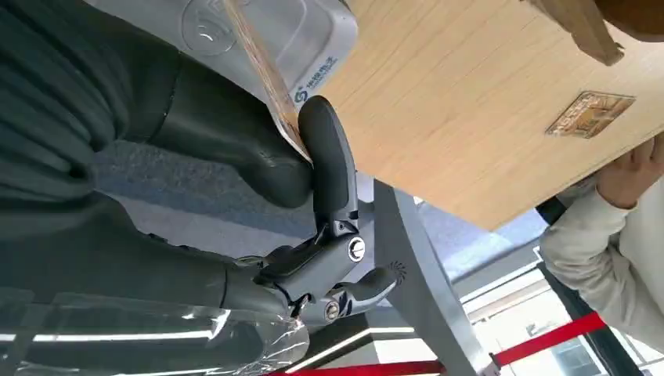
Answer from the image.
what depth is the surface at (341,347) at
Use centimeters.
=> 338.4 centimeters
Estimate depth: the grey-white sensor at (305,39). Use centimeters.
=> 18.2 centimeters
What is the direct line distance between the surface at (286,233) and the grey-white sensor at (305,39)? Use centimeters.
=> 172.6 centimeters
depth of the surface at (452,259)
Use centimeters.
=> 286.2 centimeters
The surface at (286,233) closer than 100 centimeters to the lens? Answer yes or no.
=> No
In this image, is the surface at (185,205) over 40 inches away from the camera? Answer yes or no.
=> Yes
